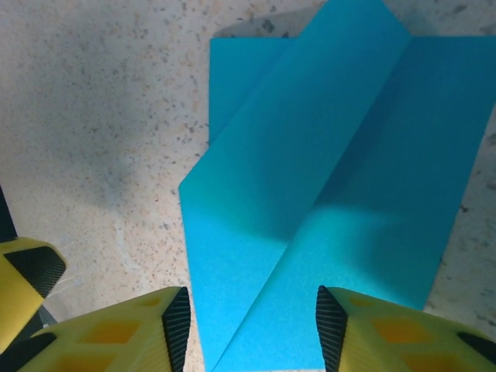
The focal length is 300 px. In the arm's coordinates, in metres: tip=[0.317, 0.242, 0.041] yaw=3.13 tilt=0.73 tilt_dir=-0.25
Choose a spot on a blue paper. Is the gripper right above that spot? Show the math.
Blue paper: at (370, 236)
Going straight down, the gripper lands at: (304, 263)
Offset right in the image ≈ 0.023 m
Offset up in the image ≈ 0.017 m
Image right, in the arm's axes = (cos(yaw), sin(yaw)) = (cos(3.13), sin(3.13)) = (-1.000, 0.012)
Image up, in the arm's axes = (-sin(yaw), cos(yaw)) = (-0.012, -1.000)
Move = offset right * image right + offset up * image up = 0.023 * (-1.000, 0.012) + 0.017 * (-0.012, -1.000) = (-0.023, -0.017) m
Goal = tip + move = (0.317, 0.242) + (-0.023, -0.017) = (0.294, 0.225) m
Length of the move = sqrt((-0.023)^2 + (-0.017)^2) = 0.029 m
Lined up (within 0.02 m)? 0.029 >= 0.02, so no
